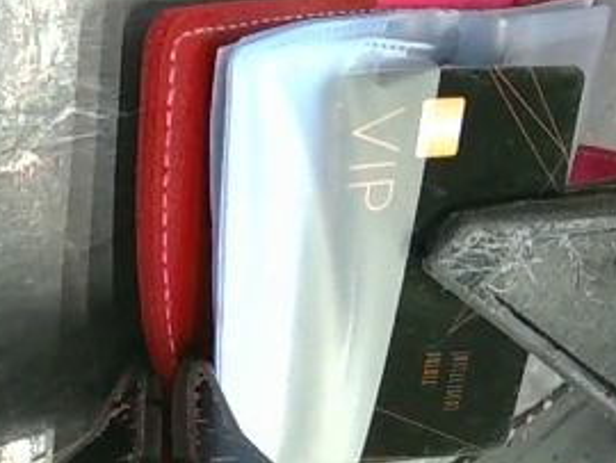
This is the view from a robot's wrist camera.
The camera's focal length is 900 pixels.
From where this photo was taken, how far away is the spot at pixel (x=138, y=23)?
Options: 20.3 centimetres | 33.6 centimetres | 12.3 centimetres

12.3 centimetres

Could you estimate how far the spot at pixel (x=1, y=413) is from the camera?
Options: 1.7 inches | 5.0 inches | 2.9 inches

5.0 inches

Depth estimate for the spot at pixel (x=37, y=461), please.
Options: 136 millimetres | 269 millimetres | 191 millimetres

136 millimetres

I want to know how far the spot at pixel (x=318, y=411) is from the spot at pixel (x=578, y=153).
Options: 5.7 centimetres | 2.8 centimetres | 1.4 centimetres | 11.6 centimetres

11.6 centimetres

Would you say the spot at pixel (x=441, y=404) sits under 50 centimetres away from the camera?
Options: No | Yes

Yes

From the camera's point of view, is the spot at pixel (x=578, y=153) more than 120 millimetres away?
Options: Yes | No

Yes

